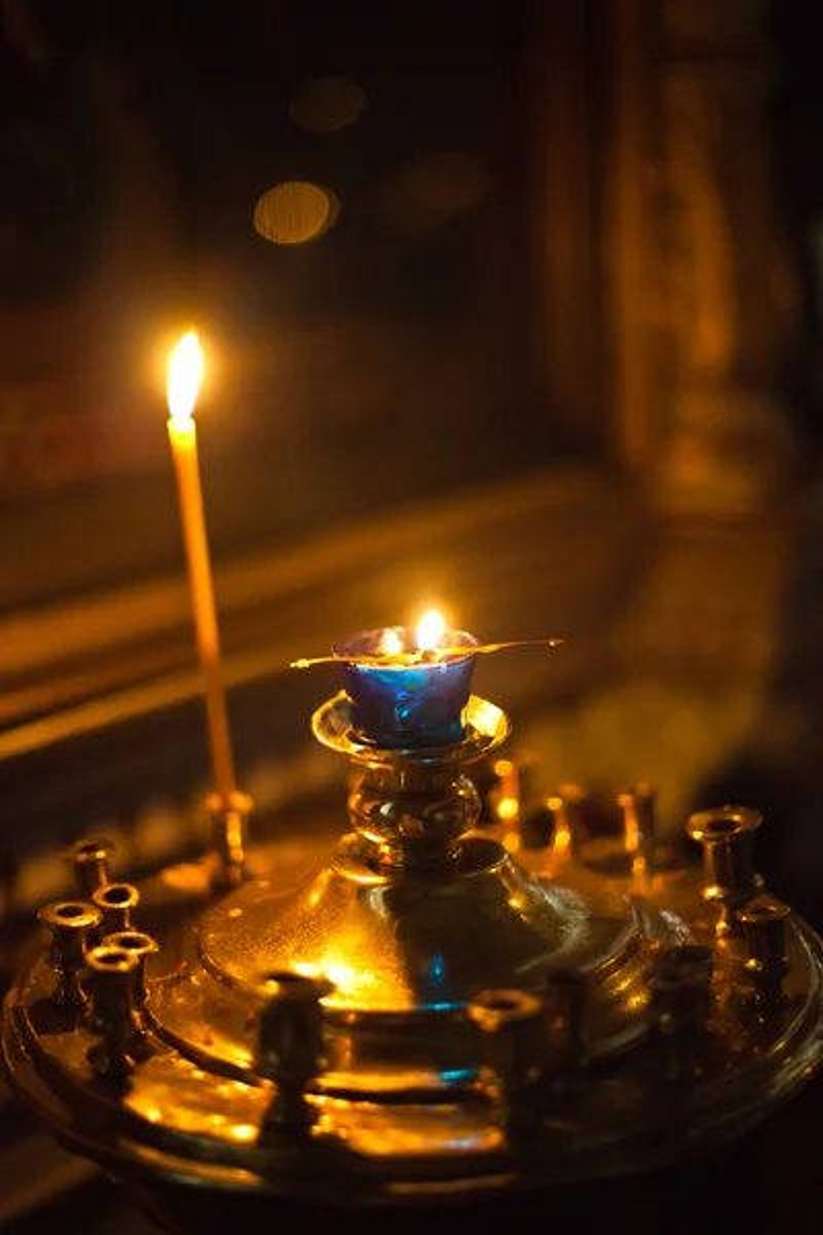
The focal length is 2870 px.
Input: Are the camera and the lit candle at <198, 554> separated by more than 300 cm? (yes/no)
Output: no
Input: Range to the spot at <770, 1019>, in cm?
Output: It's about 125 cm away.
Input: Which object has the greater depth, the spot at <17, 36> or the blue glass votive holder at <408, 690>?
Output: I'd go with the spot at <17, 36>.
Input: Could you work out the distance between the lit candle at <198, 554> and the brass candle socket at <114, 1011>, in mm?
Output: It comes to 266 mm.
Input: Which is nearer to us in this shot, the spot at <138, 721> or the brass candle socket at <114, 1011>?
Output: The brass candle socket at <114, 1011>, I think.
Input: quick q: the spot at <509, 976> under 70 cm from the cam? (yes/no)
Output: no
